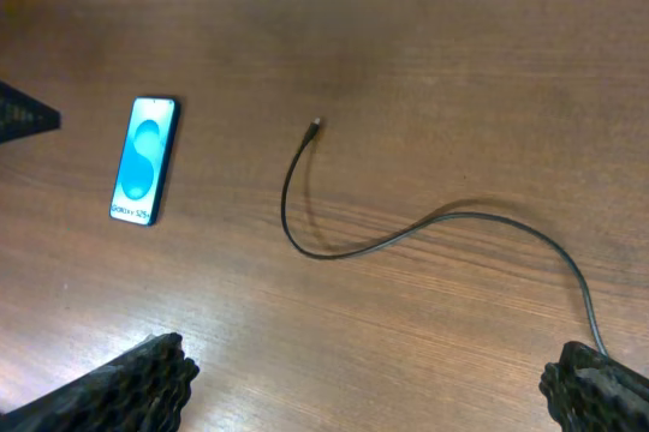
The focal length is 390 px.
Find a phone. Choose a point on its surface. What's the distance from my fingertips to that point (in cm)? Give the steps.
Where the fingertips would meet: at (373, 357), depth ~ 9.5 cm
Phone: at (141, 178), depth ~ 48.1 cm
Forward = object depth - fingertip depth = 48.1 - 9.5 = 38.6 cm
Right of the fingertips ~ -28.9 cm
Down from the fingertips ~ -8.0 cm
Straight-line distance = sqrt(forward**2 + right**2 + down**2) = sqrt(38.6**2 + (-28.9)**2 + (-8.0)**2) = 48.9 cm
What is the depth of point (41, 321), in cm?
51.9
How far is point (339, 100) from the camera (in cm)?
41.2
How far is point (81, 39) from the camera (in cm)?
56.9
